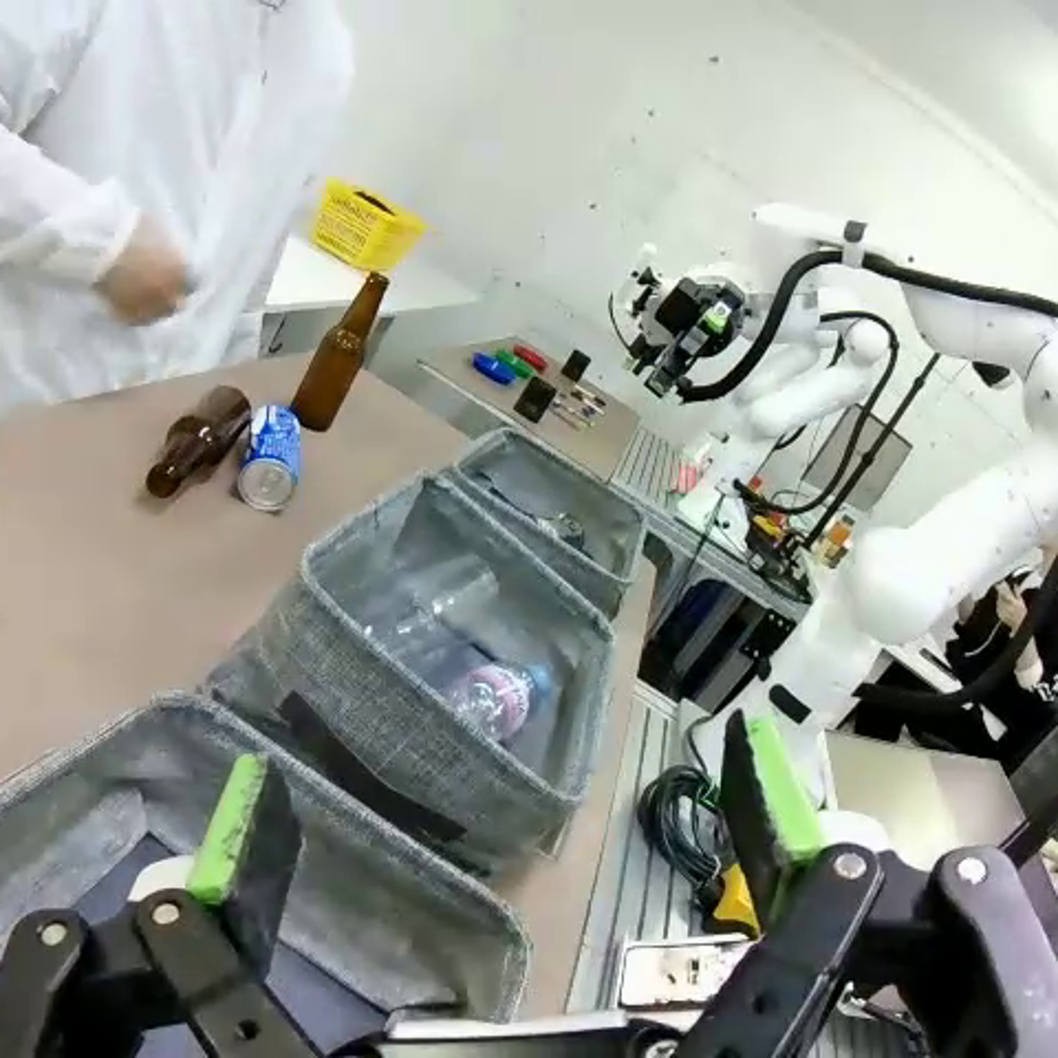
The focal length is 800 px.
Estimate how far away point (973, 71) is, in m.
2.108
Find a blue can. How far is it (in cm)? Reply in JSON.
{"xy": [272, 457], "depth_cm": 69.1}
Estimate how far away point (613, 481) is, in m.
1.975
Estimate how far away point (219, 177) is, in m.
0.767
